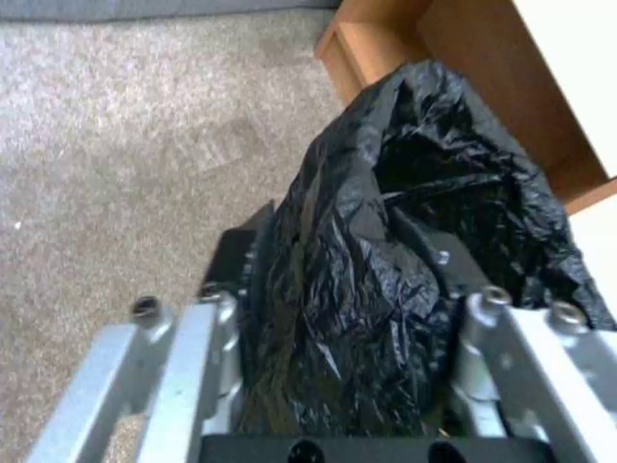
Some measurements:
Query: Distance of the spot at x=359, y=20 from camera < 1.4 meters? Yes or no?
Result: yes
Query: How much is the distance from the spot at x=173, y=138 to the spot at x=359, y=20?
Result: 0.381 meters
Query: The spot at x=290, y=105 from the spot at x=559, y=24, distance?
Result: 0.353 meters
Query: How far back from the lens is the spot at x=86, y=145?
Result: 0.330 meters
